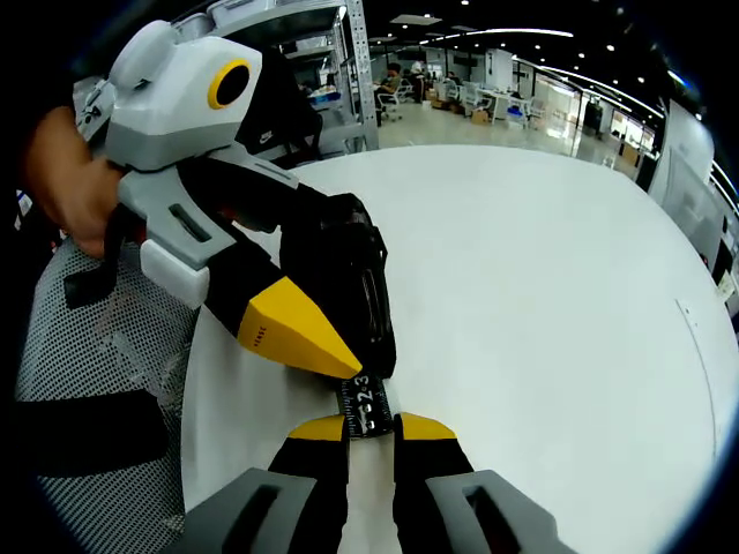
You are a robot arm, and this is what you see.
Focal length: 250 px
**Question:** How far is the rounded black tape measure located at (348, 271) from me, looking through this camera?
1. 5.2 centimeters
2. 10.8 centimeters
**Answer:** 2

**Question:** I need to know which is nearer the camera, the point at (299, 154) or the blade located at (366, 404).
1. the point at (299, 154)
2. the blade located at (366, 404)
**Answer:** 2

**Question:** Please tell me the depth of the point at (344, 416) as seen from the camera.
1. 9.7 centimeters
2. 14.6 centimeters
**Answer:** 1

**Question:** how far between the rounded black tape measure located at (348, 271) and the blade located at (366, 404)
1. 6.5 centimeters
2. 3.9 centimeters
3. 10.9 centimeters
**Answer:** 1

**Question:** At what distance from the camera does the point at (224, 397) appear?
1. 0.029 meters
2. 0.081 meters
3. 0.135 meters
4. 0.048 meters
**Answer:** 3

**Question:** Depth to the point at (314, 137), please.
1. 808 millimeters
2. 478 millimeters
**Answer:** 1

